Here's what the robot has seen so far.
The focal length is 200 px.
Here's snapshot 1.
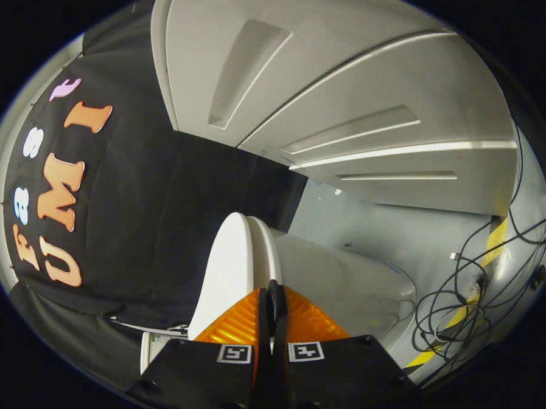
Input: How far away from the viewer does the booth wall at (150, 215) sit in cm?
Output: roughly 86.3 cm
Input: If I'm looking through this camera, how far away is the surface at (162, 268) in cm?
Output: roughly 94.0 cm
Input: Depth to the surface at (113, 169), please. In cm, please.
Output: roughly 73.0 cm
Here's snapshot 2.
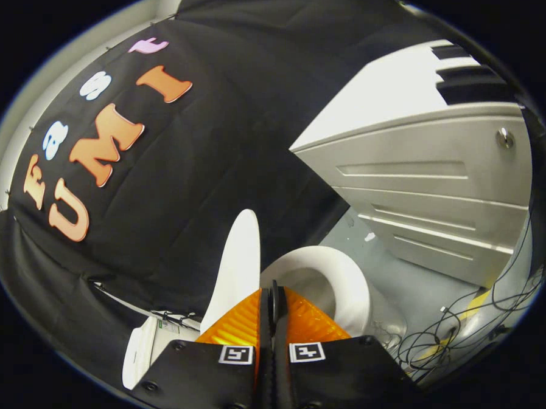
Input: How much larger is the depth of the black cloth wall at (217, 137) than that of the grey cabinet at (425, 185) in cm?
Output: roughly 68.5 cm
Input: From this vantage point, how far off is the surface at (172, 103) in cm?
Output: roughly 79.1 cm
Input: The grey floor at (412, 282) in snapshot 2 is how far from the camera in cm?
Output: roughly 52.8 cm
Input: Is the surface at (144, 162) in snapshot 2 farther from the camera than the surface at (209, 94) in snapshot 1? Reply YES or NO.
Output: YES
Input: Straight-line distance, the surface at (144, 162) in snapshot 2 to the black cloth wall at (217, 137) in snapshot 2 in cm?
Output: roughly 39.7 cm
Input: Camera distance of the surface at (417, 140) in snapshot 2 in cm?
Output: roughly 16.8 cm
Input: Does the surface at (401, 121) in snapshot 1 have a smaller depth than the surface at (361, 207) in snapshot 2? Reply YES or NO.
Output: YES
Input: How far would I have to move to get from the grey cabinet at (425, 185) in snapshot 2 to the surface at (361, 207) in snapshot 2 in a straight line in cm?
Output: roughly 24.3 cm
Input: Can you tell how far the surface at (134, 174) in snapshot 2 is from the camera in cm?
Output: roughly 81.1 cm
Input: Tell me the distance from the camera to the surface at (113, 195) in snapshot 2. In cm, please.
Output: roughly 79.2 cm
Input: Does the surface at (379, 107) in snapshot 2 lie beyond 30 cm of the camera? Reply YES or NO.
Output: NO
